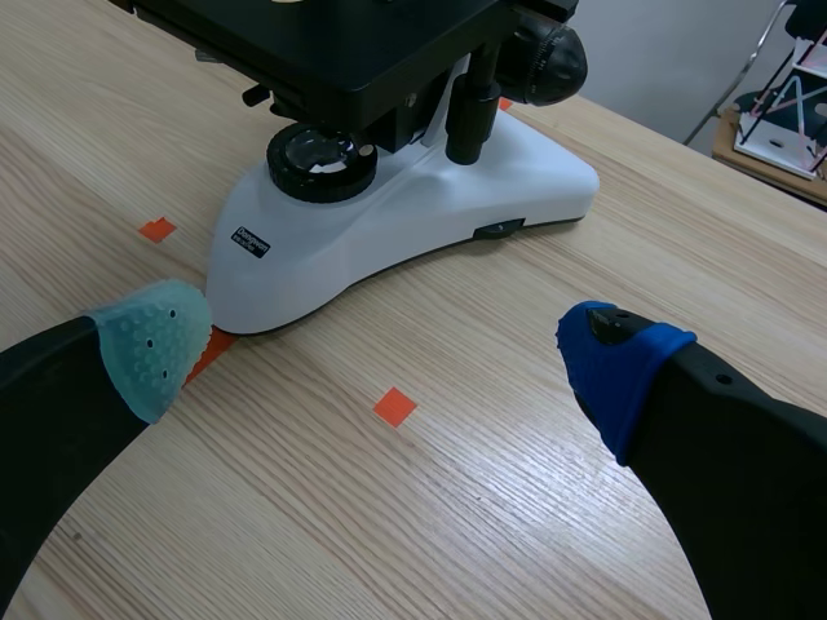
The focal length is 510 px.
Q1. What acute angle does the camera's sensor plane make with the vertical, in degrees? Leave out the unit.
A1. 56

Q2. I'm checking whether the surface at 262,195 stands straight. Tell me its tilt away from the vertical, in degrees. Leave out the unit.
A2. 61

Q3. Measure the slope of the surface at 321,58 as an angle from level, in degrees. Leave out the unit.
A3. 2

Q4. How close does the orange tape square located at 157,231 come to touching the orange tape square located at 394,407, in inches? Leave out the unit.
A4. 7.7

